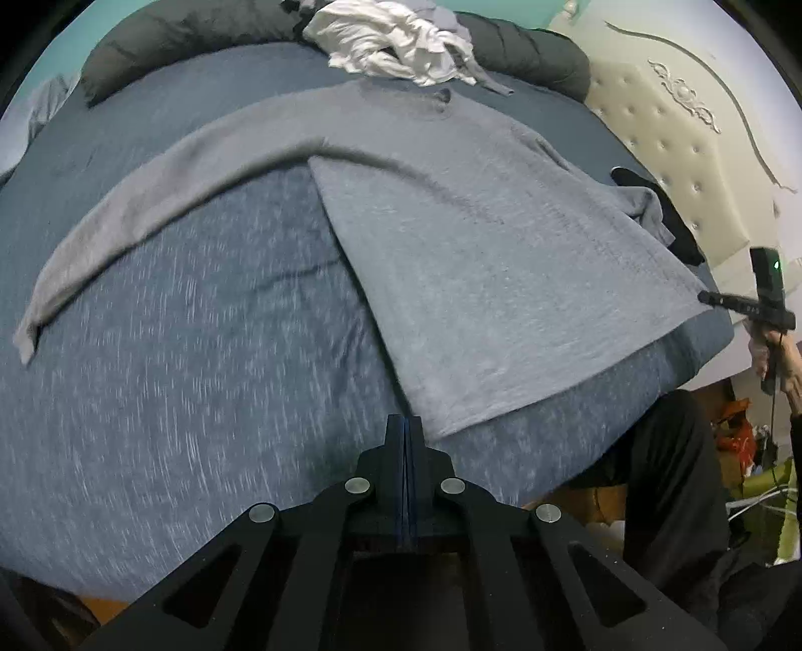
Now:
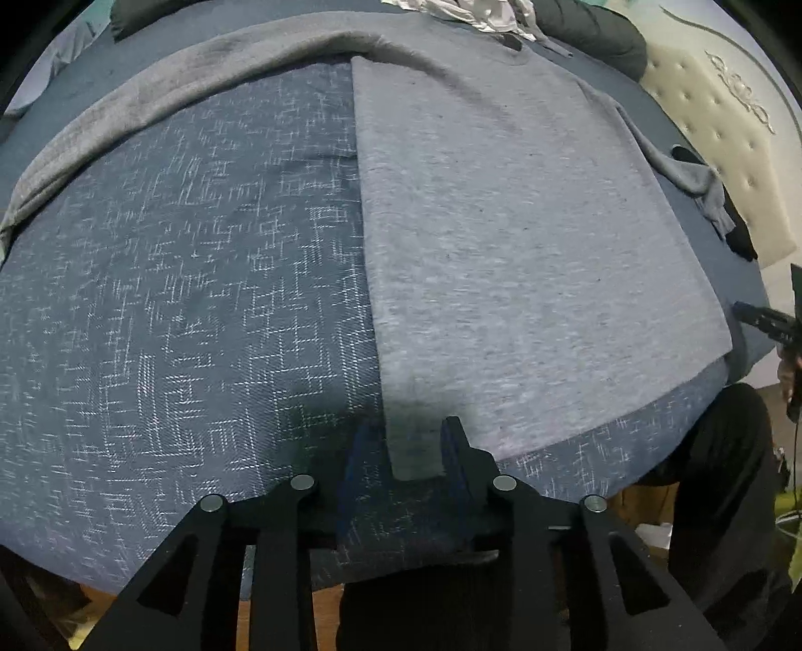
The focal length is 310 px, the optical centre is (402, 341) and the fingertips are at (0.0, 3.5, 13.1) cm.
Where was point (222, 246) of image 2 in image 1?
[226, 359]
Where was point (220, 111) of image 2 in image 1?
[201, 230]
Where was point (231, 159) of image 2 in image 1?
[219, 282]
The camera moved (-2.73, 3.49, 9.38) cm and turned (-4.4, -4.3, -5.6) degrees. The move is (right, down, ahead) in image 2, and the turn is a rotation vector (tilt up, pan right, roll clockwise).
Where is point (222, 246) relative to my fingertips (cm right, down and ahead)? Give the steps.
In image 1: (226, 359)
Lens distortion: too large to triangulate
Depth: about 14.6 cm
Right of the camera: about -10.0 cm
Down from the camera: about -5.3 cm
From the fingertips = (right, down, depth) - fingertips = (-10.0, -5.3, 14.6) - (0.0, 3.5, 13.1) = (-10.0, -8.8, 1.5) cm
Between the fingers? no
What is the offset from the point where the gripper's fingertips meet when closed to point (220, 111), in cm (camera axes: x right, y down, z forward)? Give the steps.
In image 1: (201, 230)
Lens distortion: too large to triangulate
Depth: about 16.7 cm
Right of the camera: about -14.8 cm
Down from the camera: about -18.7 cm
From the fingertips = (right, down, depth) - fingertips = (-14.8, -18.7, 16.7) - (0.0, 3.5, 13.1) = (-14.8, -22.2, 3.6) cm
Between the fingers? no
